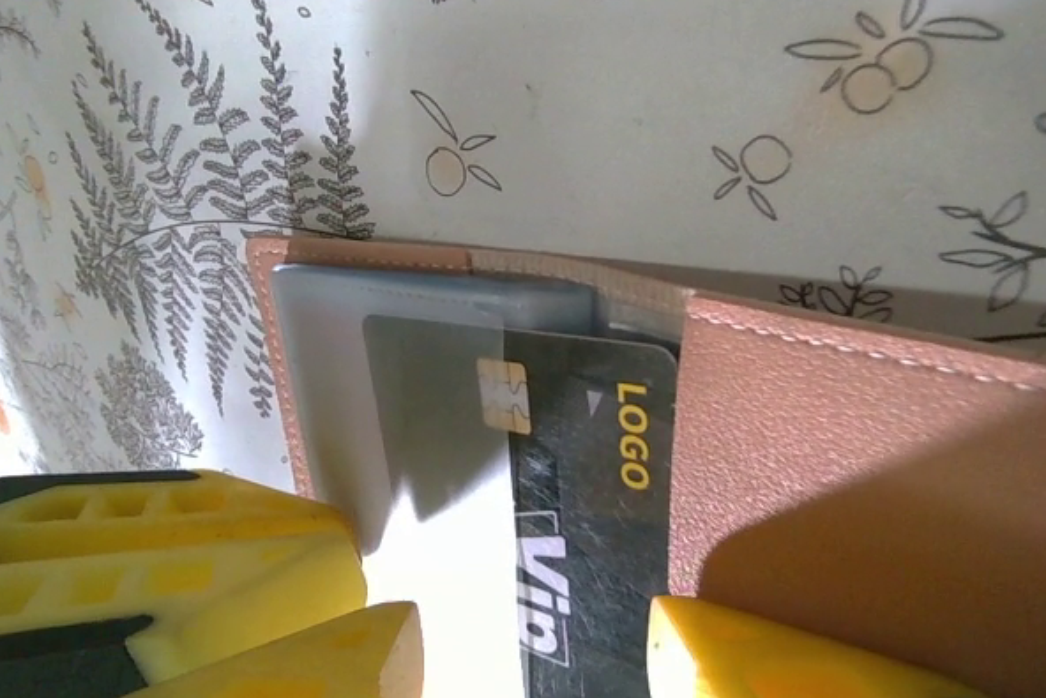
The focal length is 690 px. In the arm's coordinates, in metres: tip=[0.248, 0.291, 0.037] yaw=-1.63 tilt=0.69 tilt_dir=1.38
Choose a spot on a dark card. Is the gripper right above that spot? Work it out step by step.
Dark card: at (603, 536)
Going straight down, the gripper lands at: (587, 586)
Gap right in the picture ≈ 0.003 m
Gap up in the picture ≈ 0.010 m
Picture right, in the arm's axes = (cos(yaw), sin(yaw)) = (cos(-1.63), sin(-1.63)) = (-0.059, -0.998)
Picture up, in the arm's axes = (-sin(yaw), cos(yaw)) = (0.998, -0.059)
Move = gap right * picture right + gap up * picture up = 0.003 * (-0.059, -0.998) + 0.010 * (0.998, -0.059) = (0.010, -0.004) m
New position = tip + move = (0.248, 0.291) + (0.010, -0.004) = (0.258, 0.287) m
Distance to move = sqrt(0.010^2 + (-0.004)^2) = 0.011 m
Lined up (within 0.02 m)? 0.011 < 0.02, so yes
